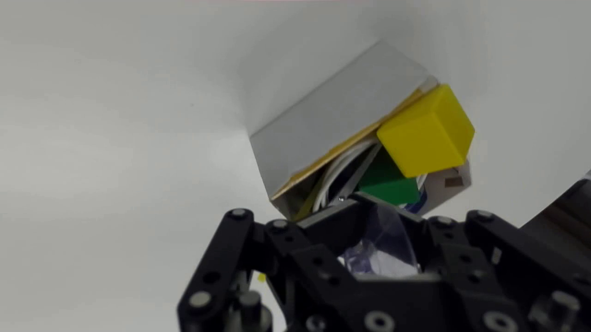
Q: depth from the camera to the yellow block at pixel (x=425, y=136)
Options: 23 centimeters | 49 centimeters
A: 23 centimeters
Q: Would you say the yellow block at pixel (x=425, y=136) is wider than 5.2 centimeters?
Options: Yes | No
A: Yes
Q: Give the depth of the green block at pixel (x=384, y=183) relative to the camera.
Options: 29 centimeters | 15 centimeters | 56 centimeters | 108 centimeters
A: 29 centimeters
